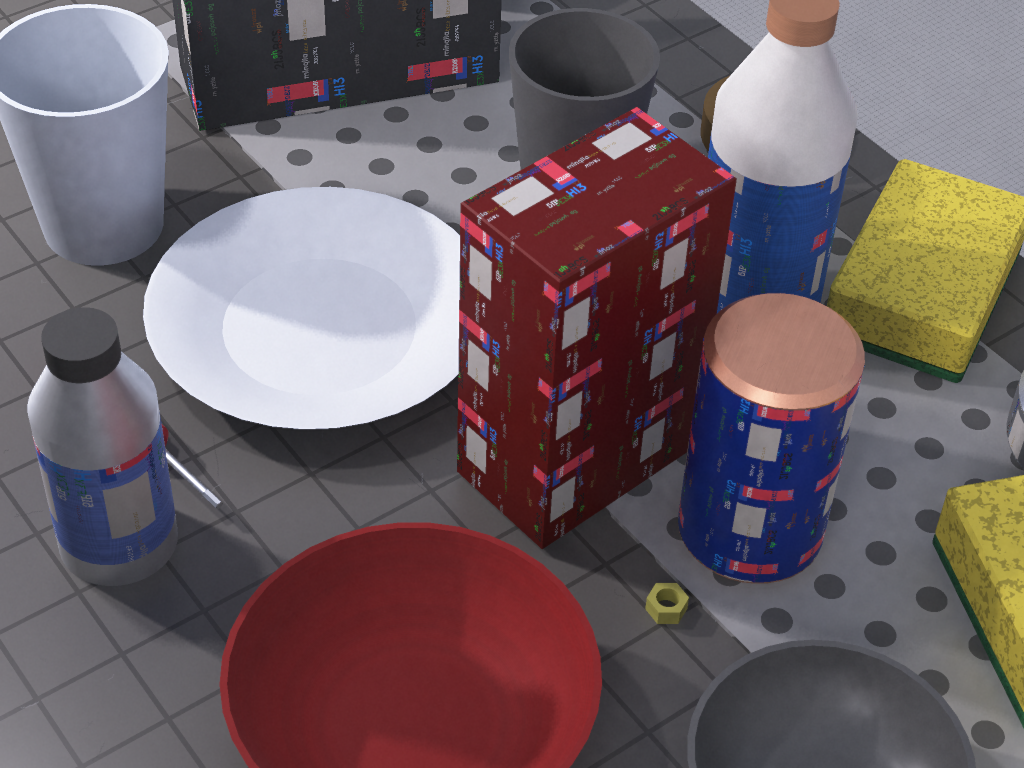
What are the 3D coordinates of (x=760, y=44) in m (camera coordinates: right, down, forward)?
(0.110, -0.150, 0.853)

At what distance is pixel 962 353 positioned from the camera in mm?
927

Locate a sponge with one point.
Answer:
[929, 268]

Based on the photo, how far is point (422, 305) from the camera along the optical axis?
961 mm

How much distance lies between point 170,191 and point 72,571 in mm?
256

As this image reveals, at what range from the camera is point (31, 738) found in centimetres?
79.3

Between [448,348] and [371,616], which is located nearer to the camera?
[371,616]

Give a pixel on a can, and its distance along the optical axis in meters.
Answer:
(768,435), 0.780 meters

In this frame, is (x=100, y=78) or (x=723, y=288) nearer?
(x=723, y=288)

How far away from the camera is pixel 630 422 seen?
33.49 inches

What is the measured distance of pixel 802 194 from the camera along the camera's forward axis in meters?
0.87

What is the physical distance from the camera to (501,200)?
775 millimetres

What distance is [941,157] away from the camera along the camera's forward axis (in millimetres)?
2492

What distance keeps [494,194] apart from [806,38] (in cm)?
16.0

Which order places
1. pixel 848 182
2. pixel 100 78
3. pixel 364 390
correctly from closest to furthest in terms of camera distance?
pixel 364 390, pixel 100 78, pixel 848 182

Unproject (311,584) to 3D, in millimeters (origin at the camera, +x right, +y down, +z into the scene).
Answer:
(-85, 85, 815)

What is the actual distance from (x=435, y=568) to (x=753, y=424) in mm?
153

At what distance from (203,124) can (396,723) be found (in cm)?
40.0

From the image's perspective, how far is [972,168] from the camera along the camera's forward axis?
247.8 centimetres
